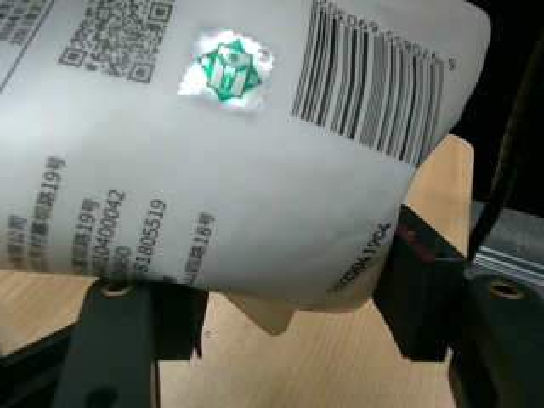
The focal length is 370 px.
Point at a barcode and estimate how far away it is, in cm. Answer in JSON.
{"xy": [369, 87], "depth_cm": 6.8}
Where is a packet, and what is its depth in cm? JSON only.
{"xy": [165, 140], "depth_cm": 6.3}
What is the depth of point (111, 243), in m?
0.064
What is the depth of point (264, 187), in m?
0.064
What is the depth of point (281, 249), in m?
0.067
